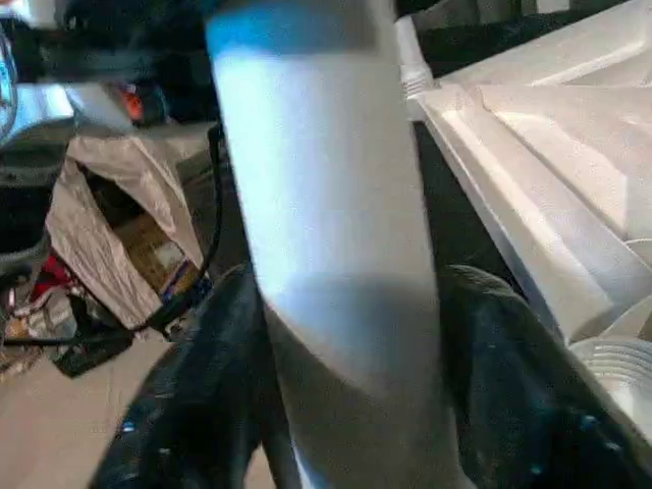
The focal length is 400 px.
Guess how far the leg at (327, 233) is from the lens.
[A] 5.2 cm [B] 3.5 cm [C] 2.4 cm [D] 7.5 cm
[D]
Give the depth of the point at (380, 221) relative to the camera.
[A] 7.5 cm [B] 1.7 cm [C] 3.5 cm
[A]
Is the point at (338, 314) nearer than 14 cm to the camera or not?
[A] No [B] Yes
[B]
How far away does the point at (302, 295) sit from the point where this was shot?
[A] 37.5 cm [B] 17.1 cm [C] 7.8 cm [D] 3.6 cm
[C]
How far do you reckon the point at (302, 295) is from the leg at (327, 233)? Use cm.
1.3 cm
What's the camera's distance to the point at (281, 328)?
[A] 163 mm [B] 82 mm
[B]
